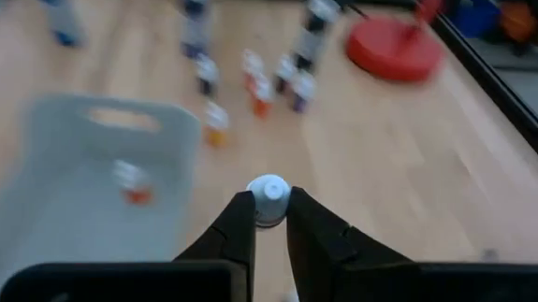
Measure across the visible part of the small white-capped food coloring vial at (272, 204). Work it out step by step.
True span ≈ 1.8 cm
Edge pixels: (264, 175), (278, 224)
Span in the image = √((278 - 264)² + (224 - 175)²) = 51 px
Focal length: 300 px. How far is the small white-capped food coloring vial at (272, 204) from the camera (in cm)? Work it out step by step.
Depth = focal length · true span / span in the image = 300 · 1.8 / 51 = 10.6 cm
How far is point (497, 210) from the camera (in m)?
0.312
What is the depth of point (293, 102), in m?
0.373
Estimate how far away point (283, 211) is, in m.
0.100
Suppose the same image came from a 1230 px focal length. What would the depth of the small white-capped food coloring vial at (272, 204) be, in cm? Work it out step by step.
Depth = focal length · true span / span in the image = 1230 · 1.8 / 51 = 43.4 cm
